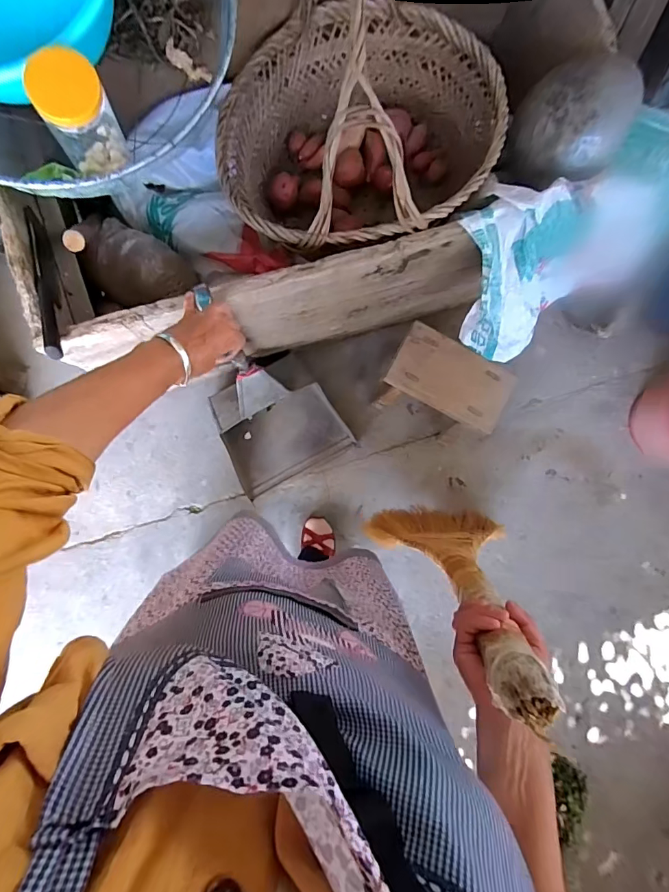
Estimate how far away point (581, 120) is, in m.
0.665
